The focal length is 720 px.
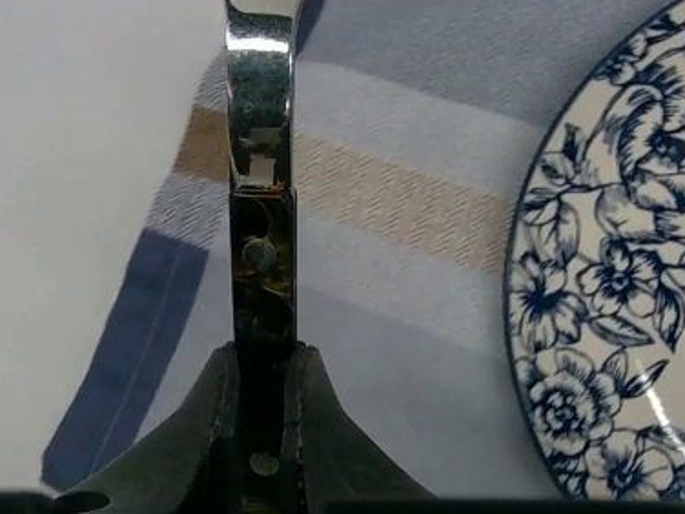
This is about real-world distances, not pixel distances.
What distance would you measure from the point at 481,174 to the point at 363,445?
6.78 inches

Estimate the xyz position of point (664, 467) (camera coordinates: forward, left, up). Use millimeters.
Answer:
(224, -98, -64)

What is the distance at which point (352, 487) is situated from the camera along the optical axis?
0.080 meters

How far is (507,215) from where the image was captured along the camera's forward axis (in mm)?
247

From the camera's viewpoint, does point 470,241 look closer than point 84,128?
Yes

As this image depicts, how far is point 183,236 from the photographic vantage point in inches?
10.88

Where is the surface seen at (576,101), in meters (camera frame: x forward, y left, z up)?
(0.231, -0.073, 0.049)

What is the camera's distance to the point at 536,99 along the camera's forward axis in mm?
250

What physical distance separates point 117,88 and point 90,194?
4.5 cm

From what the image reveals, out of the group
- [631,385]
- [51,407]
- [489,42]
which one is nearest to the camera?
[631,385]

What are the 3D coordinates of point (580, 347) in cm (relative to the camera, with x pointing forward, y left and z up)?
(23.2, -7.5, -2.9)

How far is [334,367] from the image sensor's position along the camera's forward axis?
0.257 meters

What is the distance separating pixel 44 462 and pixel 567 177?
226 millimetres

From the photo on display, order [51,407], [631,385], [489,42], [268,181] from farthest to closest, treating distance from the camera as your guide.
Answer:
1. [51,407]
2. [489,42]
3. [631,385]
4. [268,181]

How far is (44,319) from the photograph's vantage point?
29.0 cm

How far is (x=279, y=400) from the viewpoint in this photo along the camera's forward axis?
13.3cm

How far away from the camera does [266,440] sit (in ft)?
0.438

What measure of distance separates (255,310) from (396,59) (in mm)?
159

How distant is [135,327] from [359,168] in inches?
4.21

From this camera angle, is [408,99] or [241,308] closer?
[241,308]

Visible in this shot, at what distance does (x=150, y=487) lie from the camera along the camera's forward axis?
7.8cm

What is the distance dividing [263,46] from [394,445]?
16.4cm

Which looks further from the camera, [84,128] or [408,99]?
[84,128]
